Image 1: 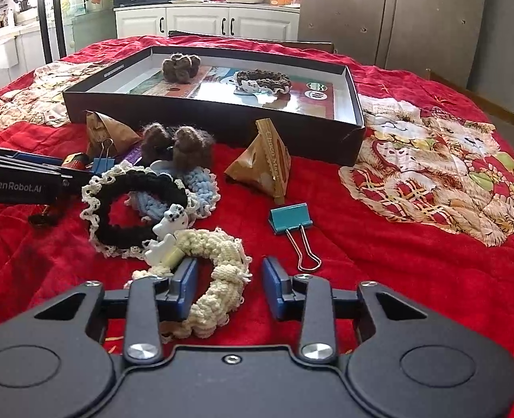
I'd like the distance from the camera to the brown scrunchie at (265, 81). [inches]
approximately 13.5 in
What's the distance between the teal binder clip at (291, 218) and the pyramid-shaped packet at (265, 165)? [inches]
approximately 1.7 in
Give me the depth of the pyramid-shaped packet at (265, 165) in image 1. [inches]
approximately 8.2 in
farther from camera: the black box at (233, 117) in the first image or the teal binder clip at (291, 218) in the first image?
the black box
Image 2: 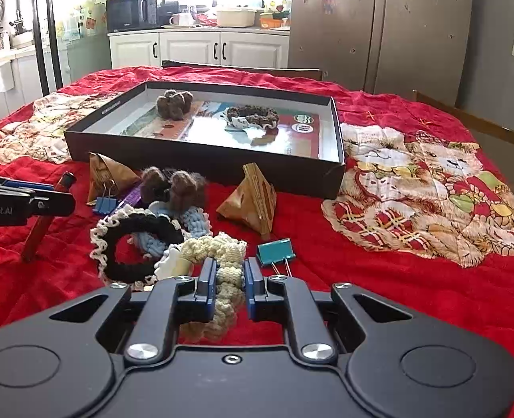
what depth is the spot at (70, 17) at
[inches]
approximately 58.5 in
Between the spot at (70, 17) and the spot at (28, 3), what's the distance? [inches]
approximately 65.6 in
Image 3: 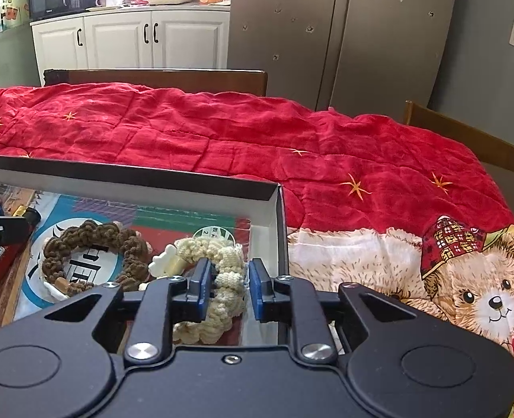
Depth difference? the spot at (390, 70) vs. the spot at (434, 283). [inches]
approximately 33.6 in
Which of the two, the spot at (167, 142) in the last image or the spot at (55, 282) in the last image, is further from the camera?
the spot at (167, 142) in the last image
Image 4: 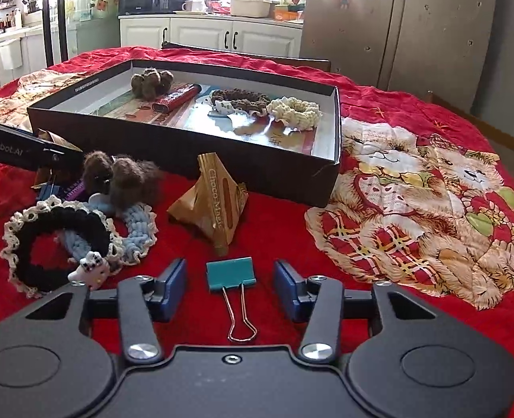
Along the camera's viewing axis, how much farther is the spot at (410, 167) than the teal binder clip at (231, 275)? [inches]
approximately 5.4 in
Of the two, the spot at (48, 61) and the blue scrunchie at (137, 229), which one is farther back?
the spot at (48, 61)
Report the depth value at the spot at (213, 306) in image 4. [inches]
approximately 6.0 in
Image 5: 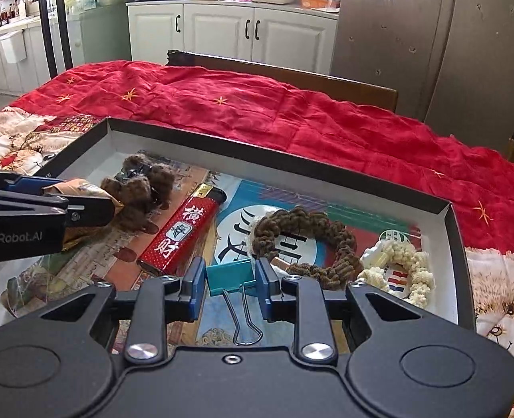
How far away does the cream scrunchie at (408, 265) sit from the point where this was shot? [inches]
approximately 7.2 in
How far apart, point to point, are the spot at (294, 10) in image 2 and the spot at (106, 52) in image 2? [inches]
approximately 63.2 in
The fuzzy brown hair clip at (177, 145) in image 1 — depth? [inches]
approximately 8.2 in
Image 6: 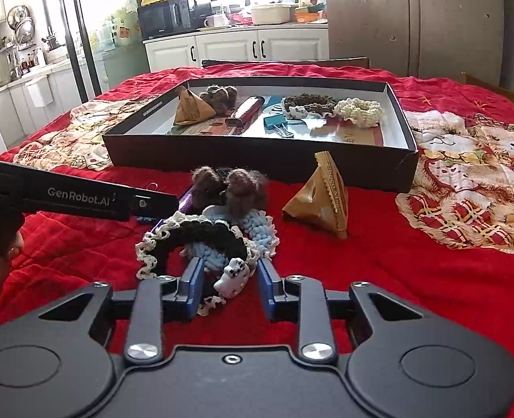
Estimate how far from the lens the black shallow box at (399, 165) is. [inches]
approximately 8.8 in
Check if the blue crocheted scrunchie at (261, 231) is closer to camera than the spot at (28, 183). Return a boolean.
false
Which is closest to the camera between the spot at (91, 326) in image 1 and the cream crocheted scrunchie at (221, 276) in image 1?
the spot at (91, 326) in image 1
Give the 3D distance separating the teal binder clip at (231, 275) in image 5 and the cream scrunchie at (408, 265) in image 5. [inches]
approximately 5.0 in
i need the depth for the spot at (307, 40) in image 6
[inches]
approximately 61.3 in
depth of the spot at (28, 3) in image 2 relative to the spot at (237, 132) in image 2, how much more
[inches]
approximately 63.8 in
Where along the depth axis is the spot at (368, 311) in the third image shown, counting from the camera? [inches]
approximately 2.9 in
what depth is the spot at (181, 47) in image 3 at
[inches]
approximately 54.4 in
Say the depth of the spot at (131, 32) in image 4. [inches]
approximately 68.4 in
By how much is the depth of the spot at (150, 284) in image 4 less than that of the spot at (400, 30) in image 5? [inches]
31.7 in
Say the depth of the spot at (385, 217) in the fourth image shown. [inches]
approximately 8.9 in
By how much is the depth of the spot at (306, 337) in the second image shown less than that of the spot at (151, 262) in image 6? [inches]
3.0 in
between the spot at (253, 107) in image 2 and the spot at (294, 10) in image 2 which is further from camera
the spot at (294, 10) in image 2
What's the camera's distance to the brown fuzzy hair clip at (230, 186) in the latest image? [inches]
approximately 8.1 in
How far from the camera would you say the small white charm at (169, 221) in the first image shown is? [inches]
approximately 6.4 in
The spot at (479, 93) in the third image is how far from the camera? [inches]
approximately 33.4 in
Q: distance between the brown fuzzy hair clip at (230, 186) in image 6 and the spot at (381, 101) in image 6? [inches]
approximately 11.6 in
